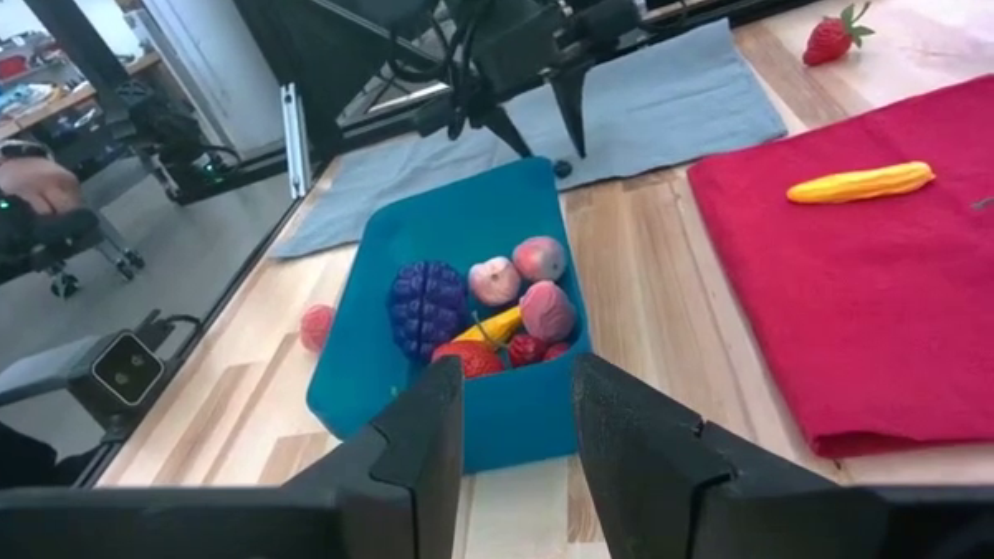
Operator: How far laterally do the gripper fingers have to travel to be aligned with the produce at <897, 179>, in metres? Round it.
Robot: 0.22 right
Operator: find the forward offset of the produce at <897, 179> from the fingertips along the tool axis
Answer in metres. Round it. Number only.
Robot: 0.19
